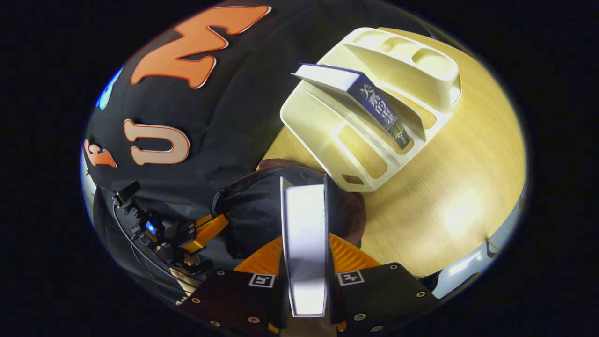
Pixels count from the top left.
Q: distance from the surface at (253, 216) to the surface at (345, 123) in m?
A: ~0.357 m
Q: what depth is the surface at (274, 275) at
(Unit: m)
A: ~0.068 m
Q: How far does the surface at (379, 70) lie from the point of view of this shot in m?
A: ~0.231 m
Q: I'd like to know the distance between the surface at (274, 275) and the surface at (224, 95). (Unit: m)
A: ~0.488 m
